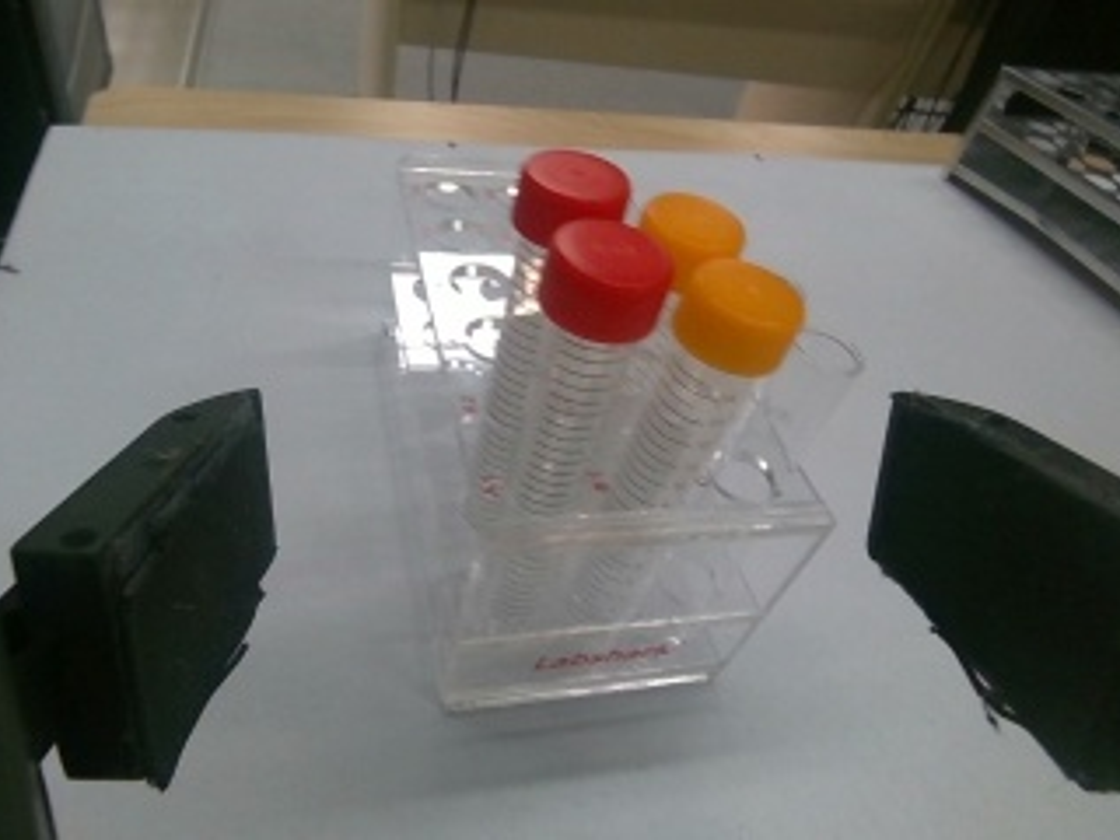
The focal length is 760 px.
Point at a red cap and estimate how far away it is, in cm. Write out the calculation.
Position in the image: (603, 285)
Opposite edges: (547, 267), (666, 297)
Size in the image = sqrt((666 - 547)**2 + (297 - 267)**2) = 123 px
Physical size ~ 1.9 cm
Depth = focal length * physical size / size in the image = 760 * 1.9 / 123 = 11.7 cm
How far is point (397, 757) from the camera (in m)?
0.18
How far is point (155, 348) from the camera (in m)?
0.27
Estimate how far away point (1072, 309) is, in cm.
40.3
